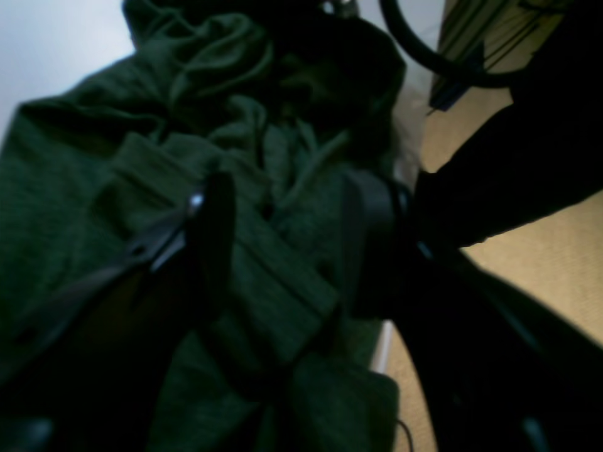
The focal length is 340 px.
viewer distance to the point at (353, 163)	22.3 cm
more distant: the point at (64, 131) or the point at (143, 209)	the point at (64, 131)
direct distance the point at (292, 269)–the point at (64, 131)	15.5 cm
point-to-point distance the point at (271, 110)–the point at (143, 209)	10.9 cm
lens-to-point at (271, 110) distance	22.3 cm
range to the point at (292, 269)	16.5 cm
